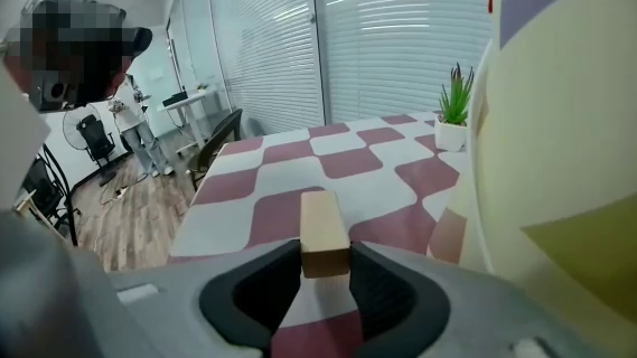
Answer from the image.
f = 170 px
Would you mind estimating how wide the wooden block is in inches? That'd be about 1.3 inches.
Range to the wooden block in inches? It's about 4.6 inches away.
